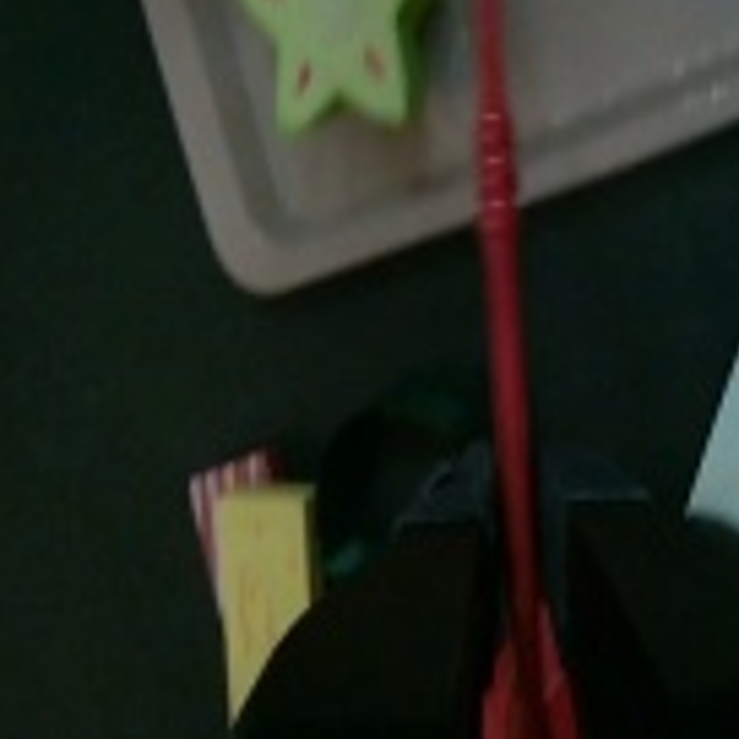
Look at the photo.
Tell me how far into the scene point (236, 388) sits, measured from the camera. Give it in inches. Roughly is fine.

Its depth is about 11 in.

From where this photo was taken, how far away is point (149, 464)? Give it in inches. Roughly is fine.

About 11 in.

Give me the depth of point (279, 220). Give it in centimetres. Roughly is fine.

Approximately 25 cm.

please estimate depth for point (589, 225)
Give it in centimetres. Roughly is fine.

It's roughly 22 cm from the lens.

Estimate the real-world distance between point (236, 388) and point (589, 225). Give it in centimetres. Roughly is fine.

11 cm

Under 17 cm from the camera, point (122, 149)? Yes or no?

No

